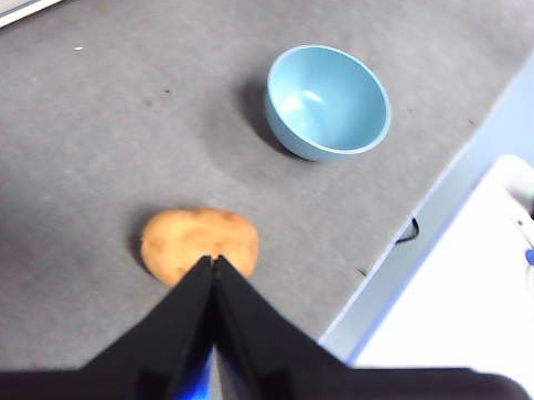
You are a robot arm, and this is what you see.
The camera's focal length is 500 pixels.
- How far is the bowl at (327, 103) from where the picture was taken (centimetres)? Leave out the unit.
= 52.0
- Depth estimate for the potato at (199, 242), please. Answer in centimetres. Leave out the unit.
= 37.4
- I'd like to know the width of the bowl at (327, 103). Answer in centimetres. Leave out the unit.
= 12.0
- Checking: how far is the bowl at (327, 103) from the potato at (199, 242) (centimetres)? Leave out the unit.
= 23.1
